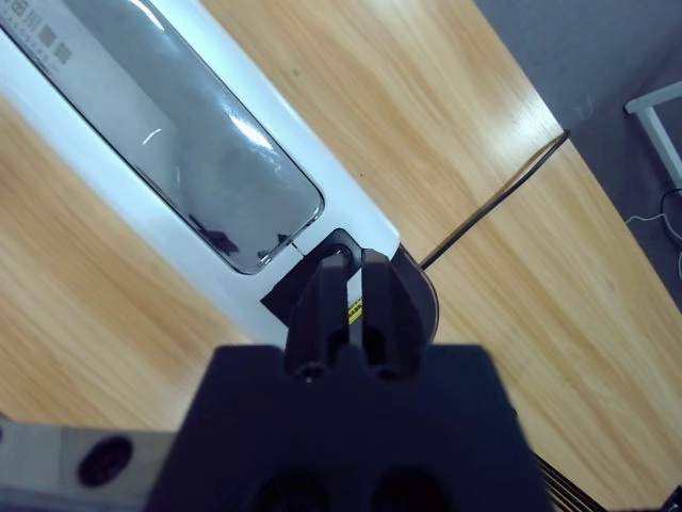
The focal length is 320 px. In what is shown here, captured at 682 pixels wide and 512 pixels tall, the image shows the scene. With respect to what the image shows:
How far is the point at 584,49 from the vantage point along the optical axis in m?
1.23

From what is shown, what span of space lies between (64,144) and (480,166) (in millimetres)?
386

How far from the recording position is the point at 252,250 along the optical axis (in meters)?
0.13

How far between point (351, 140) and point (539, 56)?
129.9 cm

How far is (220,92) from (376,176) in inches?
9.82

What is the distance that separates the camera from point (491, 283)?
40.0 cm

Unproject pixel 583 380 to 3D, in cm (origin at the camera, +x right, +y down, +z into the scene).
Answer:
(32.7, 15.2, 43.9)

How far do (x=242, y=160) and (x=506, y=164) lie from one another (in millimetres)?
364

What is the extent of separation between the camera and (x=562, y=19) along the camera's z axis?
1204 mm

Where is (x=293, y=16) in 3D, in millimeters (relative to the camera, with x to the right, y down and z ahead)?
(-60, -270, 332)

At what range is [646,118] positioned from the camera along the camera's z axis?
1.25 m

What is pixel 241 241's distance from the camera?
13.3cm

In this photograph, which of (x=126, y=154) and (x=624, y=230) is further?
(x=624, y=230)

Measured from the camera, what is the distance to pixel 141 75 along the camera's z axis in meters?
0.12

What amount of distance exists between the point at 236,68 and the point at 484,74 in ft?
1.17

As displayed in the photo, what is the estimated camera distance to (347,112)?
35.1cm

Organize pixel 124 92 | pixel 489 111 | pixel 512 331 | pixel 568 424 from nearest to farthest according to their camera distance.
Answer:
pixel 124 92, pixel 489 111, pixel 512 331, pixel 568 424

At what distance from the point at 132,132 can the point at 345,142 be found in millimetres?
259

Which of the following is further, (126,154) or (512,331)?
(512,331)

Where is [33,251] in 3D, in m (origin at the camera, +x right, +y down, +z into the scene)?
(-0.306, -0.020, 0.298)

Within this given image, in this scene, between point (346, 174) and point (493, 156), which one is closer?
point (346, 174)

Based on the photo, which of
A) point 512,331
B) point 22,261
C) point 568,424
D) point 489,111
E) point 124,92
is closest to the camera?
point 124,92

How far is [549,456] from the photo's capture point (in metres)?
0.44
